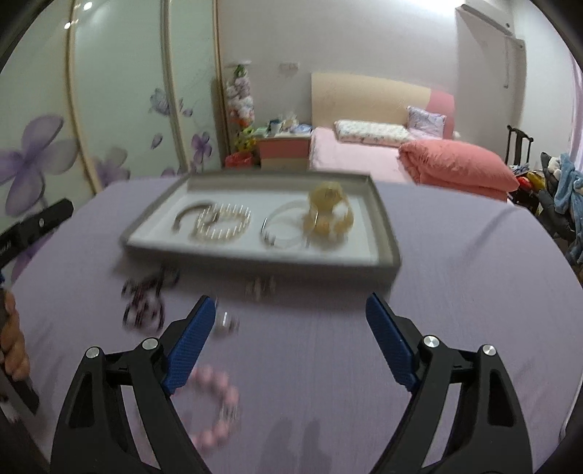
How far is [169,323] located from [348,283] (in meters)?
0.175

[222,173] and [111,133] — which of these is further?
[111,133]

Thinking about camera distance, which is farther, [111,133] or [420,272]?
[111,133]

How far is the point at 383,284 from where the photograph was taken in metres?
0.202

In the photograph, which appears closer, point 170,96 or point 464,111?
point 170,96

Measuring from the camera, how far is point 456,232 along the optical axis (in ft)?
0.893

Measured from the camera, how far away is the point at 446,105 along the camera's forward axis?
155.4 cm

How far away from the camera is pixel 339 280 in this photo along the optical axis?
0.204 m

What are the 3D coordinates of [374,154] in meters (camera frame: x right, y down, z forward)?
(0.583, -0.577, 1.421)

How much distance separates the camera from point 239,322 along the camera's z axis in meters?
0.185

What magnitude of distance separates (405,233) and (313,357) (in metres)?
0.205

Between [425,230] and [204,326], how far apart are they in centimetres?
29.9

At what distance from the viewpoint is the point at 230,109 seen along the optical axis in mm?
1814

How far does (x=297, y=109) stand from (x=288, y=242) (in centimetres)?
206.3

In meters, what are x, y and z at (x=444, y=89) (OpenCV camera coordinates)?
(1.554, -1.493, 1.508)

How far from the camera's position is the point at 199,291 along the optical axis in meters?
0.212

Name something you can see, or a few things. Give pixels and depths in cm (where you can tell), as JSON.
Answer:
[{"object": "pink bead bracelet", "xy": [219, 412]}, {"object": "cream watch", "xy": [330, 214]}, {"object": "lavender-covered table", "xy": [456, 292], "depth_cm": 19.1}, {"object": "grey tray", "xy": [383, 233], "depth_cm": 25.3}]

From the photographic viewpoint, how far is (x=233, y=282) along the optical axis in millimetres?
220
